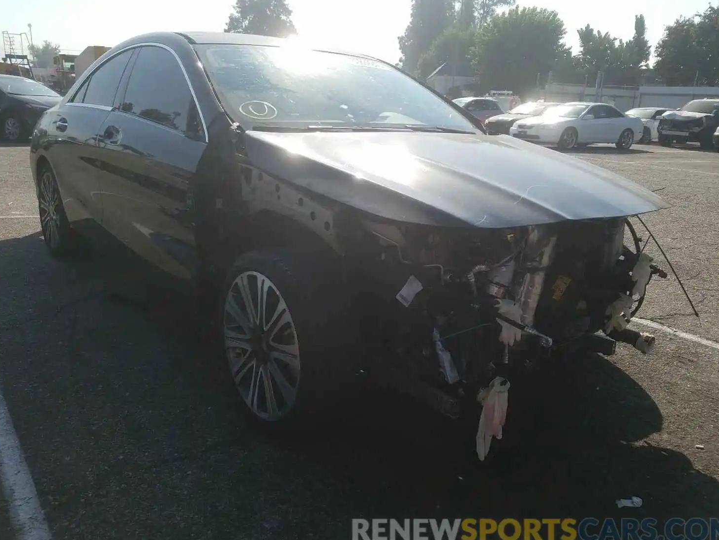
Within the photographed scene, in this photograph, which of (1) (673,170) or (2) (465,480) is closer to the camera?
(2) (465,480)

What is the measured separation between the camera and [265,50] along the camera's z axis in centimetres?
386

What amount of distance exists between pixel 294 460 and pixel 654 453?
1.58 metres

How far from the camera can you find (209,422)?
3.07m

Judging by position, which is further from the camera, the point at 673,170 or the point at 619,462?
the point at 673,170

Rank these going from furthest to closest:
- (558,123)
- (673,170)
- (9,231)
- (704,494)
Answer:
1. (558,123)
2. (673,170)
3. (9,231)
4. (704,494)

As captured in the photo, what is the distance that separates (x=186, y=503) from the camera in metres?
2.48

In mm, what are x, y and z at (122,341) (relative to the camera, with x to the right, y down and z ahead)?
(-1418, 426, 3964)

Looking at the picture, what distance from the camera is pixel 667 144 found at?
23650 millimetres

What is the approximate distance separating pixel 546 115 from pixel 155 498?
19380mm

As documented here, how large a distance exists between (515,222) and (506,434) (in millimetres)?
1130

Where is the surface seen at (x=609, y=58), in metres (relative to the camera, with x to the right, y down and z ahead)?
(30.16, -25.51, 79.59)

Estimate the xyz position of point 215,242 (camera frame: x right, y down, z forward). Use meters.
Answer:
(-0.71, -0.14, 3.27)

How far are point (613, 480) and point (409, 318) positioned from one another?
1.09 meters

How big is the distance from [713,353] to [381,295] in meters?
2.46

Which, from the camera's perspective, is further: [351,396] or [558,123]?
[558,123]

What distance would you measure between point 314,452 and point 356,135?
1.51 metres

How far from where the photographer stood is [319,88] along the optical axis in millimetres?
3698

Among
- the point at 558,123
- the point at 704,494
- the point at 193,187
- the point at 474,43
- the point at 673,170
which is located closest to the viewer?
the point at 704,494

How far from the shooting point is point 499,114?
25347 mm

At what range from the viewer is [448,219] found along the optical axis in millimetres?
2299

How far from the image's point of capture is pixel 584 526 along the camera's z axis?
96.0 inches

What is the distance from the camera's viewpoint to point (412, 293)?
248cm
